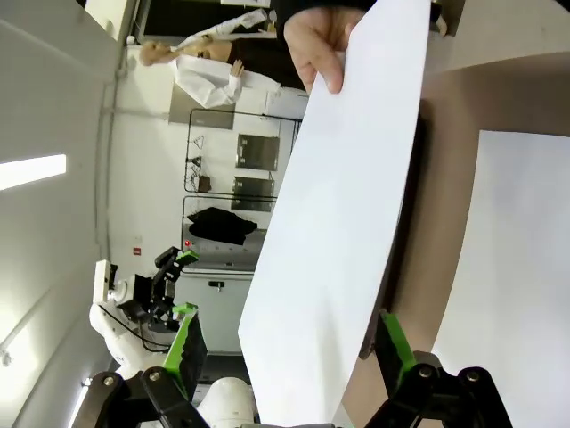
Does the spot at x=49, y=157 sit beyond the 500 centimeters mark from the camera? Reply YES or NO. NO
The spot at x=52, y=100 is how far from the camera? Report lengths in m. I'd say 2.195 meters.
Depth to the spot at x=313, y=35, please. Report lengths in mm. Maybe 255 millimeters.
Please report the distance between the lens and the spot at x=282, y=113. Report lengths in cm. It's about 388.6 centimeters away.
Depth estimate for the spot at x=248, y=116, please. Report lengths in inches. Roughly 158.2 inches.
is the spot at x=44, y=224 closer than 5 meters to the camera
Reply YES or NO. YES
